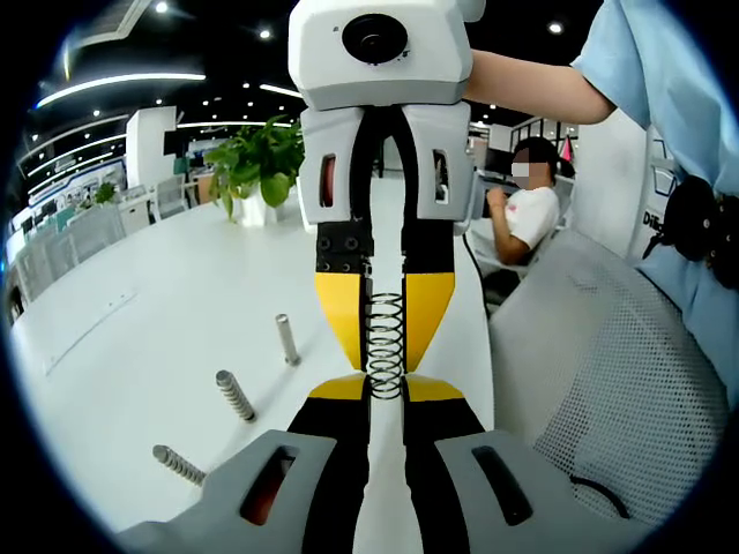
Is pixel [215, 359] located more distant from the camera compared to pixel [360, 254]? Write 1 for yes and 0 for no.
1
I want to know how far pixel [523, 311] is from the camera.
about 24.5 centimeters
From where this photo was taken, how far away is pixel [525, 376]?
about 19.3 centimeters
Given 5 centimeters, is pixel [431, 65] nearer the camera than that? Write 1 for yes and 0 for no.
0
